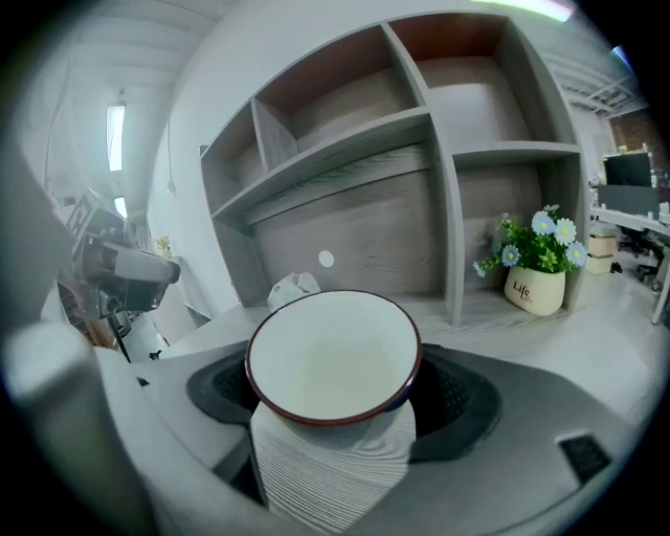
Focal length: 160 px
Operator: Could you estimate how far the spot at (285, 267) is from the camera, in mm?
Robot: Around 550 mm
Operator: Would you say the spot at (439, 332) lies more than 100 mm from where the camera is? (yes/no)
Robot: Yes
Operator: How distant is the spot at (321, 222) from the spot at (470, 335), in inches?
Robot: Around 16.6 in
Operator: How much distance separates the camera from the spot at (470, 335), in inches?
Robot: Around 8.0 in
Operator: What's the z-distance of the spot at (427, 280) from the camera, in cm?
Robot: Around 36.0 cm
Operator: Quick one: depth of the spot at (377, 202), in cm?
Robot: Around 34.9 cm
